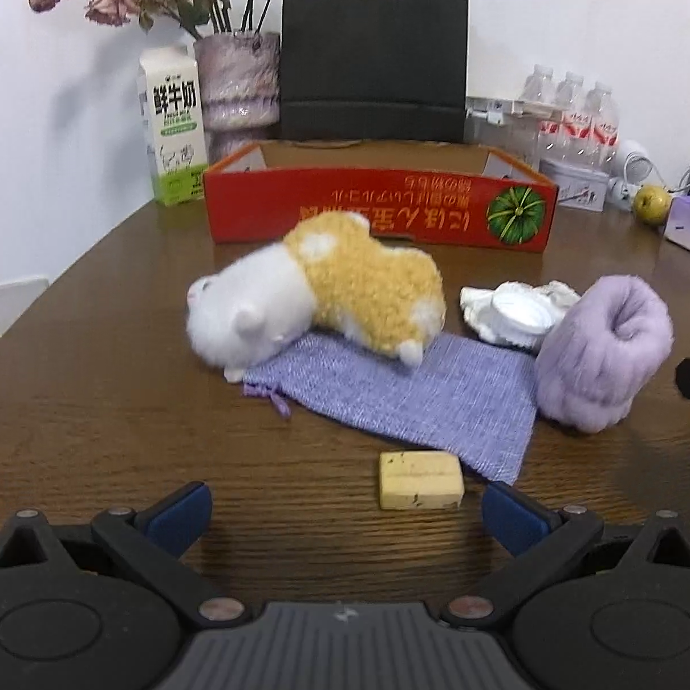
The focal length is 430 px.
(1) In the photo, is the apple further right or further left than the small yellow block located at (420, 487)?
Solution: Right.
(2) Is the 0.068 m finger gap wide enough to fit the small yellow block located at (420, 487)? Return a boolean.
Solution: True
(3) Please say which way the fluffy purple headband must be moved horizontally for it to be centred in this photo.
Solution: Left.
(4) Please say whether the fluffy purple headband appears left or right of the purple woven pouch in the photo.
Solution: Right.
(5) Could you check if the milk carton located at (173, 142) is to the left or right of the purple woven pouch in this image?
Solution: Left.
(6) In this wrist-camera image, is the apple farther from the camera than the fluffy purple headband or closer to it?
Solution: Farther.
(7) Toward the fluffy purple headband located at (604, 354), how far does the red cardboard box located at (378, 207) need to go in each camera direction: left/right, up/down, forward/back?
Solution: Right by 0.080 m / down by 0.142 m / back by 0.199 m.
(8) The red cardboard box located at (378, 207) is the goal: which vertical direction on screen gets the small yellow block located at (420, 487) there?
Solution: Up.
